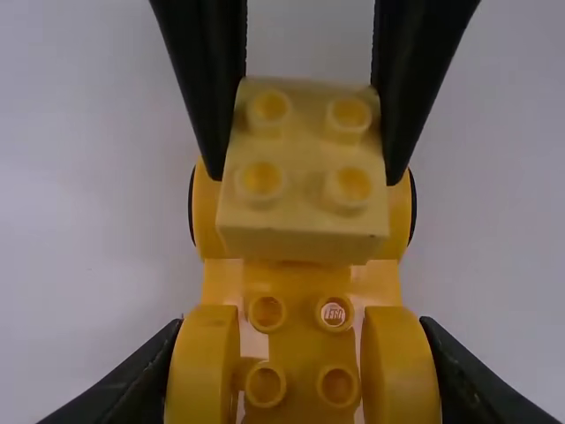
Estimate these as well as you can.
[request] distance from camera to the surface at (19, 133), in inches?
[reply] 5.0 in
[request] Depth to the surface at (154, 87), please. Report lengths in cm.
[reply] 13.6 cm
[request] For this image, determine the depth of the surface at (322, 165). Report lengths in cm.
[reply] 6.8 cm
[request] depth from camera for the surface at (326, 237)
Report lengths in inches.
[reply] 2.6 in
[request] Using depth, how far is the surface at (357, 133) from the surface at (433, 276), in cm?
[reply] 6.1 cm
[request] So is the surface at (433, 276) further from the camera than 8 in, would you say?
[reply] no
